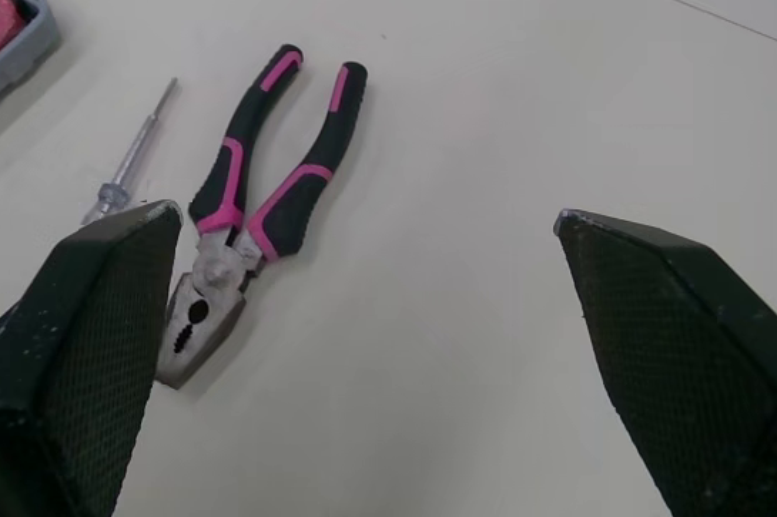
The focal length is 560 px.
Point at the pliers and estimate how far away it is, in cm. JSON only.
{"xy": [207, 304], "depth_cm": 20.5}
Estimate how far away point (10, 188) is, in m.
0.245
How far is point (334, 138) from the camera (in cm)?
23.4
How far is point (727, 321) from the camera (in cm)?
6.2
